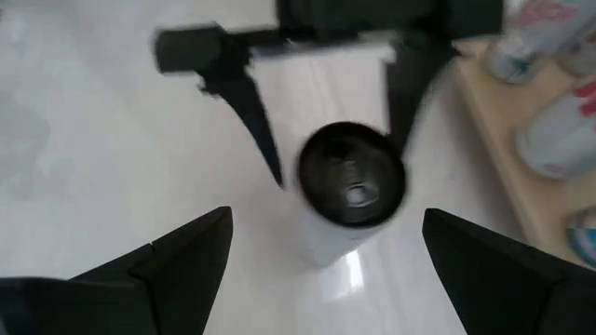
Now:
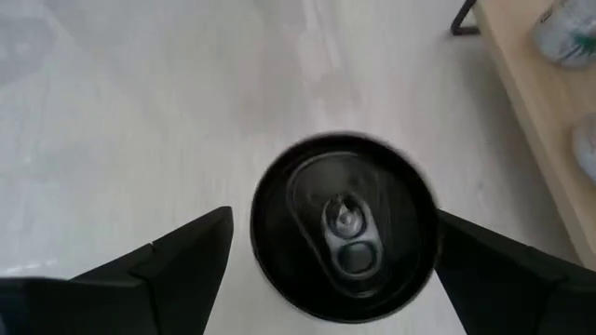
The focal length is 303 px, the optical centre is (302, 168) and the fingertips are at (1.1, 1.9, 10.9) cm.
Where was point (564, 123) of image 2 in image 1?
[510, 124]
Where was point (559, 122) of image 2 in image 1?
[506, 124]
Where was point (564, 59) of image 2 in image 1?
[509, 77]
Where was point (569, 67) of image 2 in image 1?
[513, 83]
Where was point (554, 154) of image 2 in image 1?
[502, 148]
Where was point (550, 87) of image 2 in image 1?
[500, 100]
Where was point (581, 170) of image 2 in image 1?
[521, 160]
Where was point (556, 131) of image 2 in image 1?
[504, 131]
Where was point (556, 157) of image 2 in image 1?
[504, 151]
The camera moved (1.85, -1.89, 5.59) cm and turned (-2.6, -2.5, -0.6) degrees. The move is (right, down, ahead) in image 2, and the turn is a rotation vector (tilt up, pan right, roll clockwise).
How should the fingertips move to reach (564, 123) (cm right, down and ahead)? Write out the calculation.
In image 1: (510, 124)
Lens distortion: small
With the camera's turn undone = (510, 124) rotated by (2.6, 2.5, 0.6) degrees = (532, 111)
Disparity in x = 532 - 564 = -32 px
Pixels from centre = 532 - 302 = 230 px
Depth = (focal length * move right - pixels from centre * move ahead) / disparity = (303 * 1.85 - 230 * 5.59) / (-32) = (560.55 - 1285.7) / (-32) = -725.15 / (-32) = 22.7 cm
Right of the camera ~ 19.9 cm
Down from the camera ~ -3.5 cm
From the fingertips = (right, down, depth) - fingertips = (19.9, -3.5, 22.7) - (1.1, 1.9, 10.9) = (18.8, -5.4, 11.8) cm
Between the fingers? no
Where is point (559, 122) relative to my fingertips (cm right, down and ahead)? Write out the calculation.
In image 1: (506, 124)
Lens distortion: small
With the camera's turn undone = (506, 124) rotated by (2.6, 2.5, 0.6) degrees = (528, 111)
Disparity in x = 528 - 559 = -31 px
Pixels from centre = 528 - 302 = 226 px
Depth = (focal length * move right - pixels from centre * move ahead) / disparity = (303 * 1.85 - 226 * 5.59) / (-31) = (560.55 - 1263.34) / (-31) = -702.79 / (-31) = 22.7 cm
Right of the camera ~ 19.5 cm
Down from the camera ~ -3.5 cm
From the fingertips = (right, down, depth) - fingertips = (19.5, -3.5, 22.7) - (1.1, 1.9, 10.9) = (18.4, -5.4, 11.8) cm
Between the fingers? no
